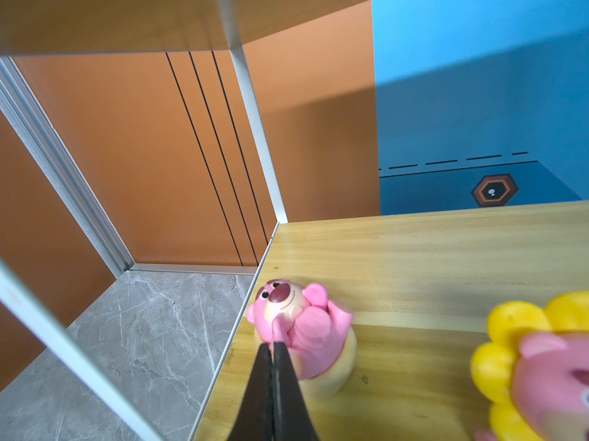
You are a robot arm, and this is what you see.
How far away from the viewer does the surface at (478,309) sit? 16 centimeters
What's the z-distance of the surface at (501,386) from the camera? 9 centimeters
Let me know the depth of the surface at (171,424). 28 centimeters
How much extra distance from the camera does the surface at (172,117) have compared with the surface at (347,255)? 17 centimeters
What distance separates the surface at (478,309) from the surface at (406,370)? 6 centimeters
What is the depth value of the surface at (155,301)? 45 centimeters
From the camera, how far is the surface at (406,370)? 13 centimeters
How much is the distance from the surface at (347,255) to the surface at (501,386)? 13 centimeters
